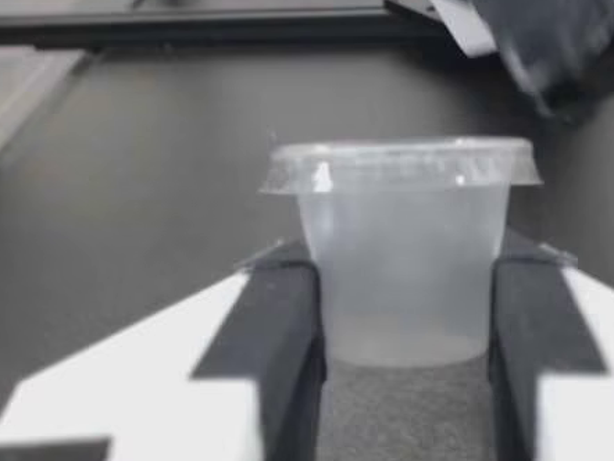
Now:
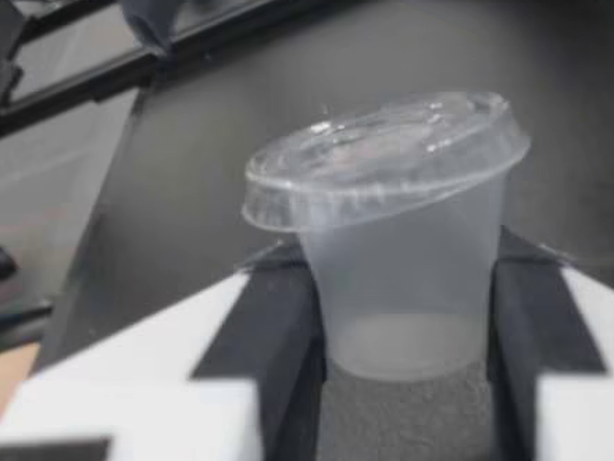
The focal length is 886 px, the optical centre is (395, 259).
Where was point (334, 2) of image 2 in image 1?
[306, 42]
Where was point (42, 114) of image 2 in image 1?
out of view
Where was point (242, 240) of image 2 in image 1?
[151, 228]
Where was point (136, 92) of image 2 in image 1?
[82, 54]
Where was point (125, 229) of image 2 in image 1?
[31, 179]
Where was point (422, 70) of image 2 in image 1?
[375, 132]
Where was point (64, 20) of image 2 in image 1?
out of view
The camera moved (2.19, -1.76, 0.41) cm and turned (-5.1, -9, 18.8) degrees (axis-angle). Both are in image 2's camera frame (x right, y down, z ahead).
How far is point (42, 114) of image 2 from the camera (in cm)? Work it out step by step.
In image 1: out of view, so can't triangulate
Depth ≈ 75.6 cm
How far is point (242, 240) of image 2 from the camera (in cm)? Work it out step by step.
In image 1: (151, 228)
Lens distortion: small
Without the rotation = (151, 228) rotated by (5.1, 9, -18.8) degrees = (283, 208)
Shift in x = 283 − 242 = 41 px
Pixels from centre = 283 − 395 = -112 px
Depth = (focal length × move right − pixels from centre × move ahead) ÷ shift = (886 × 2.19 − (-112) × 0.41) ÷ 41 = (1940.34 − (-45.92)) ÷ 41 = 1986.26 ÷ 41 = 48.4 cm
